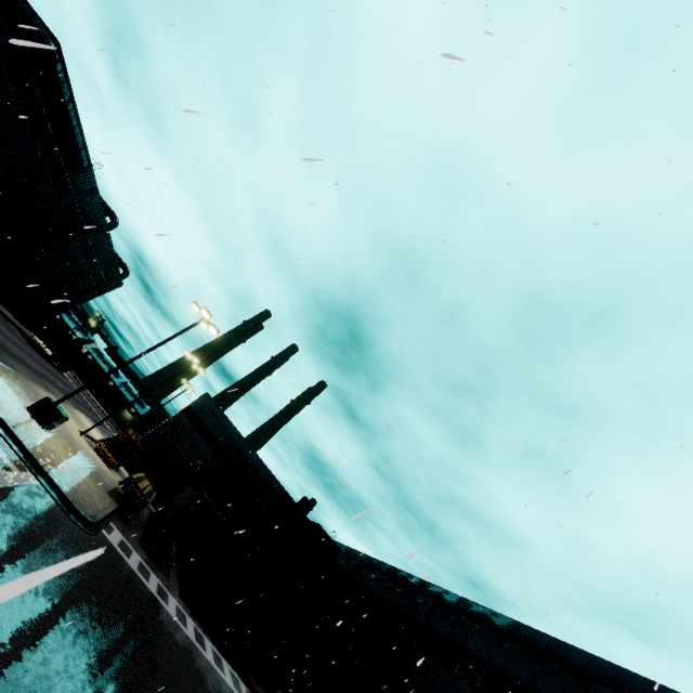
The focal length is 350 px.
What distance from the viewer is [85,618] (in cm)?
877

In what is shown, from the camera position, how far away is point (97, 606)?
983cm

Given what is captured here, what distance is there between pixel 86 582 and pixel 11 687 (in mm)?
5721

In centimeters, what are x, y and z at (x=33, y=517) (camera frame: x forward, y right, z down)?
(1027, -929, 505)

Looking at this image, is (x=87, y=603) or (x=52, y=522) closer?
(x=87, y=603)

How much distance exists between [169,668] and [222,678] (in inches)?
237

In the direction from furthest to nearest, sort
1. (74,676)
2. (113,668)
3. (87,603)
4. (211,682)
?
1. (211,682)
2. (87,603)
3. (113,668)
4. (74,676)

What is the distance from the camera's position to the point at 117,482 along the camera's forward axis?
2589cm

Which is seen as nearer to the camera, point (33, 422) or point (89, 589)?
point (89, 589)

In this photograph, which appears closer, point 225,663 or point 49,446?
point 49,446

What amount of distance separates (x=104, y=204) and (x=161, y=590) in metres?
46.8

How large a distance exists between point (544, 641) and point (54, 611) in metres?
19.9

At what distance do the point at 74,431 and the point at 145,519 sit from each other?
8.65m

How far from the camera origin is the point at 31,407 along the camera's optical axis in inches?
685

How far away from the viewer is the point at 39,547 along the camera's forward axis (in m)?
9.32

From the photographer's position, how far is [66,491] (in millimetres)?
13680

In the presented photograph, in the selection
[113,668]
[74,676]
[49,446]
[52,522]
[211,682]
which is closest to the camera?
[74,676]

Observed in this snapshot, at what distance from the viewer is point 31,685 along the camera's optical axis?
5785 mm

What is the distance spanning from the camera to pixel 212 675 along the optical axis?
1444cm

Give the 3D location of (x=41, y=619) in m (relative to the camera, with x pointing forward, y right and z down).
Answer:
(7.23, -6.36, 5.71)

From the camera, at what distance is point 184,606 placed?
18.5 metres

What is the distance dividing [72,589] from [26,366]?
28.5 meters

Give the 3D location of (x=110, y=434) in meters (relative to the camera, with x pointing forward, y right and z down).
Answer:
(50.50, -34.32, 12.86)
